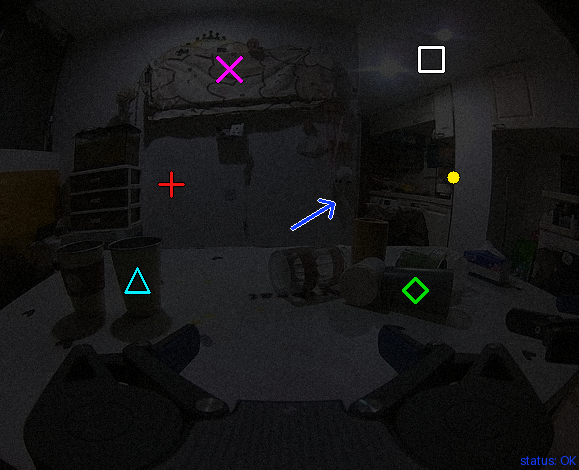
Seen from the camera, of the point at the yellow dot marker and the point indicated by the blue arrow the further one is the point at the yellow dot marker.
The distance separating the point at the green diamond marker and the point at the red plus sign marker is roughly one thousand two hundred sixty millimetres.
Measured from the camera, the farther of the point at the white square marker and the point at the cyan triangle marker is the point at the white square marker.
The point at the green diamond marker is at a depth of three hundred eighty-two millimetres.
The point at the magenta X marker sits one thousand one hundred one millimetres from the camera.
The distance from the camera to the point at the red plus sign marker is one thousand two hundred fifty-three millimetres.
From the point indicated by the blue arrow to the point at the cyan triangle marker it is one thousand two hundred thirty-one millimetres.
